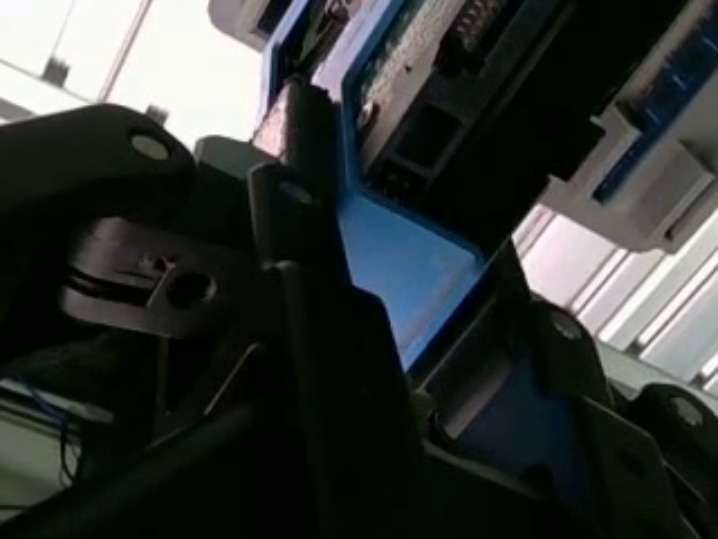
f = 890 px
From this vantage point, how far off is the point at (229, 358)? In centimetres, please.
The depth is 10 cm.
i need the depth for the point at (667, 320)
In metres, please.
Roughly 0.40 m from the viewpoint.
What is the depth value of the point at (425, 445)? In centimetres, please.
Around 8 cm.
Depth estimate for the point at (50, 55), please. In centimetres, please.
32 cm from the camera.
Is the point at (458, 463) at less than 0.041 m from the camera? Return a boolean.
false
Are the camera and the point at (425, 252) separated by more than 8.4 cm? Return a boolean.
true
